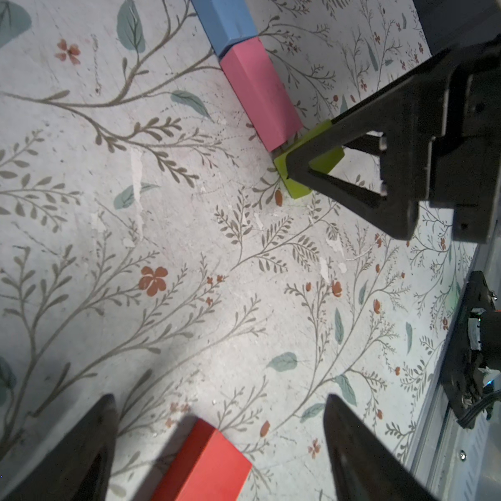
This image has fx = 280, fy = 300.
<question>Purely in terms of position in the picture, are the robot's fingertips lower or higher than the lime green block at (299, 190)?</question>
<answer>Lower</answer>
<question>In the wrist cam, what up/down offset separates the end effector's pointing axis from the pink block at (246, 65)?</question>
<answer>10.5 cm up</answer>
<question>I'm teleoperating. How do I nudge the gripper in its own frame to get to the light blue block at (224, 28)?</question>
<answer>0.3 cm right; 12.2 cm up; 13.8 cm forward</answer>
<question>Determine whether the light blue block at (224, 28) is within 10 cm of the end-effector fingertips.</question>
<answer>Nope</answer>
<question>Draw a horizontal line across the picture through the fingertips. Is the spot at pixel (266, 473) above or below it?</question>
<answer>Below</answer>
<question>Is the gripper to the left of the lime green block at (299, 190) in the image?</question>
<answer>Yep</answer>
